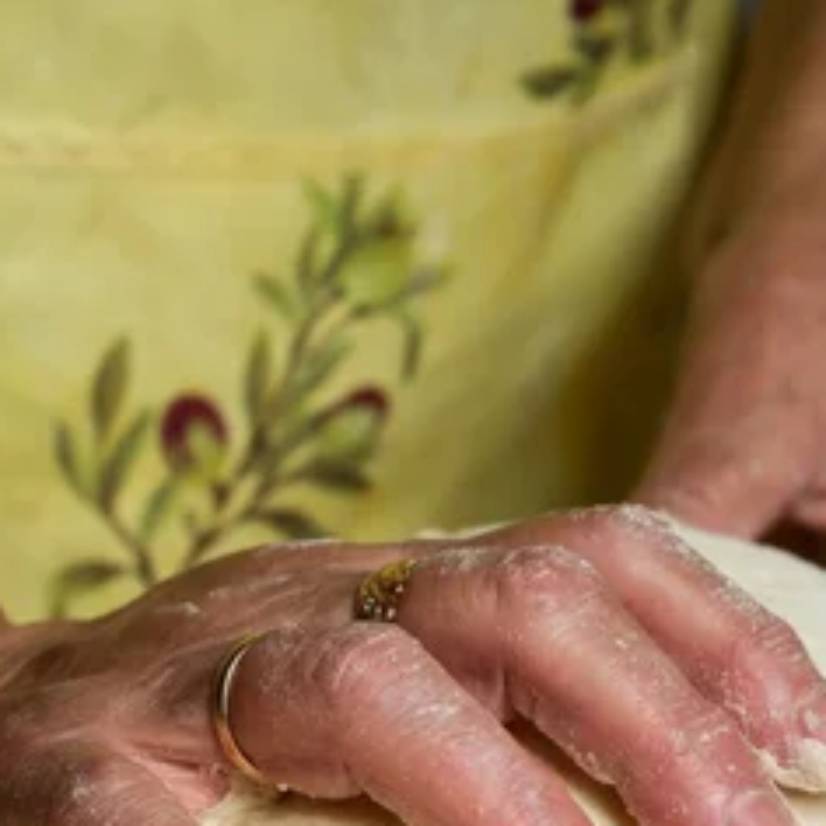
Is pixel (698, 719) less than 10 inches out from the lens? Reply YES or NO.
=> NO
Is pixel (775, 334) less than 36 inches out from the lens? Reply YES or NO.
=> YES
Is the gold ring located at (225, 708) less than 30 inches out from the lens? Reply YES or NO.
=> YES
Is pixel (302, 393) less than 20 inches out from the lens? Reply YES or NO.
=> NO
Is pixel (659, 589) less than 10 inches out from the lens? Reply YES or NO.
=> NO
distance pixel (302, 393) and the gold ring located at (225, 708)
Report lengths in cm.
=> Roughly 25.3 centimeters.
